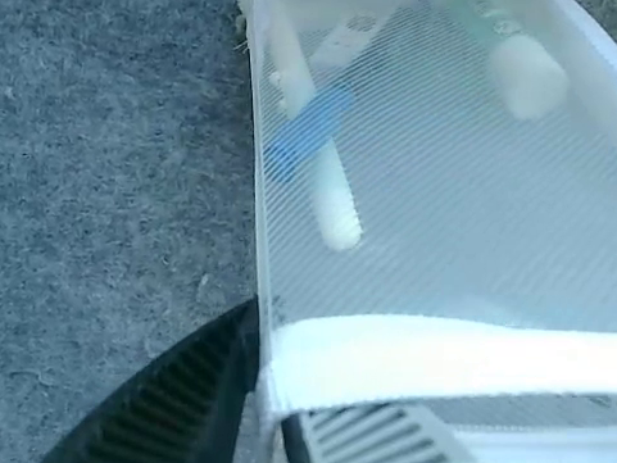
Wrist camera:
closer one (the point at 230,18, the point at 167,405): The point at 167,405
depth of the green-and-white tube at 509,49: 24 cm
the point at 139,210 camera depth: 26 cm
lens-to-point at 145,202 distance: 26 cm
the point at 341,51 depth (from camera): 25 cm
